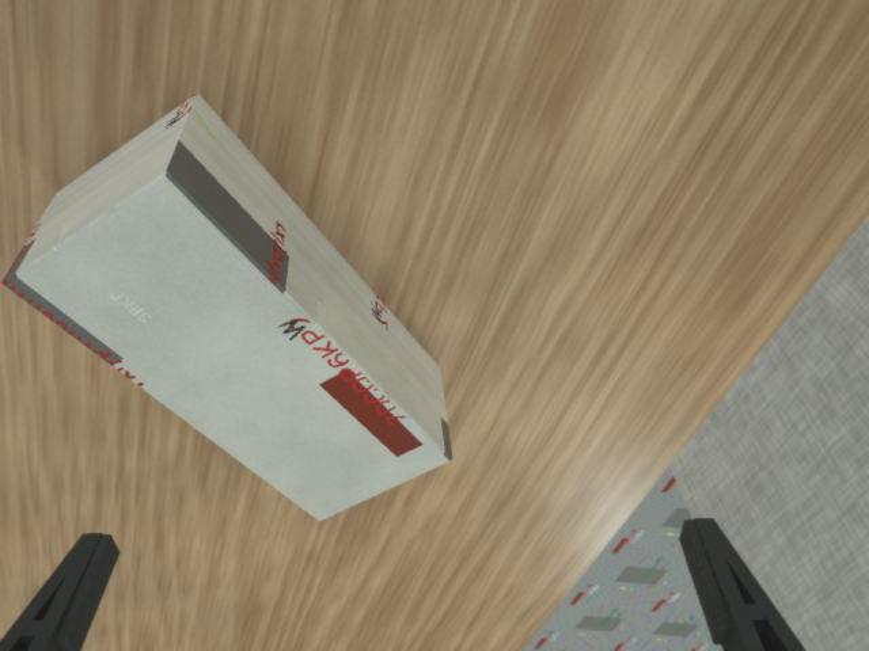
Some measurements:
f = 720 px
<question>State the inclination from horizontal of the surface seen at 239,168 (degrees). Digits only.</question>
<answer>90</answer>
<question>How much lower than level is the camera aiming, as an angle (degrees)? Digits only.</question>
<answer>49</answer>
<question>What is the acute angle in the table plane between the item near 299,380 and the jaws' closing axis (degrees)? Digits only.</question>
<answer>60</answer>
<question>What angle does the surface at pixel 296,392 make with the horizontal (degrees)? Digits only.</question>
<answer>0</answer>
